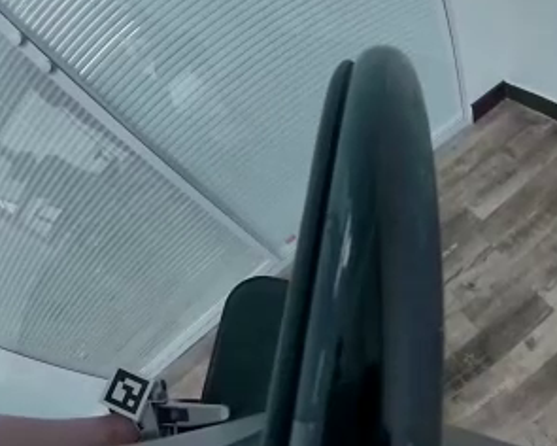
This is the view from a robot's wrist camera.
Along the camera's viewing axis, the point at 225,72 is 81.5 cm out.
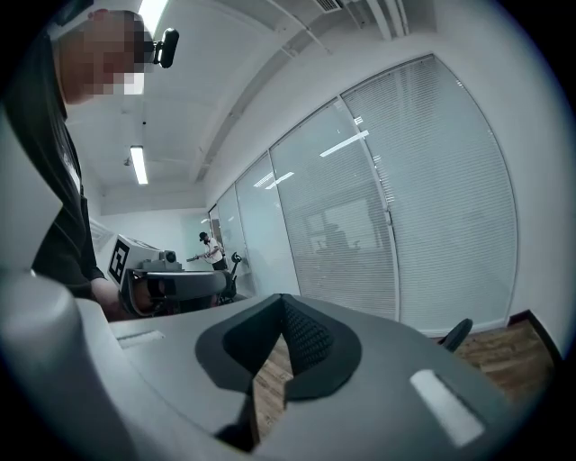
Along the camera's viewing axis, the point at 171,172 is 300.6 cm out.
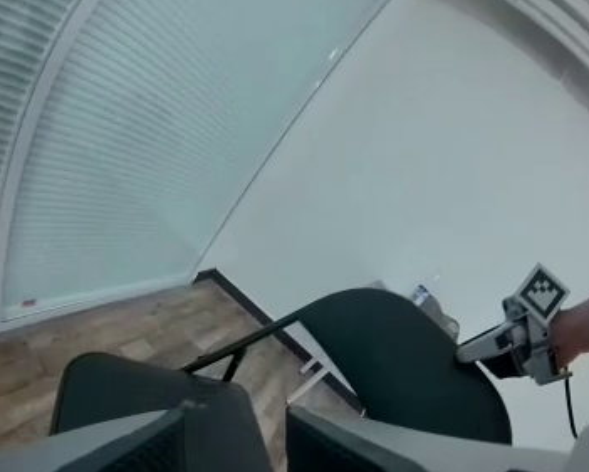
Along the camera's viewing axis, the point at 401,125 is 147.8 cm out.
